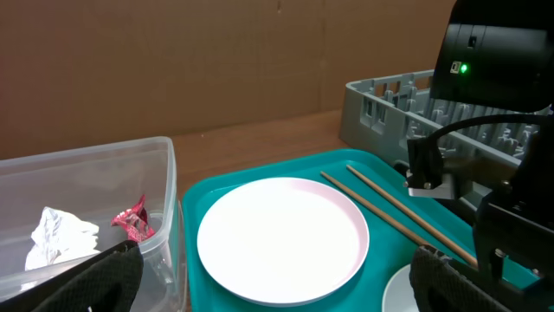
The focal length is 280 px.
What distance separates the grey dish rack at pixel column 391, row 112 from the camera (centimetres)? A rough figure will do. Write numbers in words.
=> forty-one centimetres
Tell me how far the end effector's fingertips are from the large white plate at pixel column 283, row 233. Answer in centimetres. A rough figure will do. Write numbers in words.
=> twenty-four centimetres
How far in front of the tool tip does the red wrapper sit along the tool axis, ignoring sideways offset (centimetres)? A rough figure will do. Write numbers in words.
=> sixteen centimetres
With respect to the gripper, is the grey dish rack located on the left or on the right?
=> right
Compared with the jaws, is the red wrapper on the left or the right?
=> left
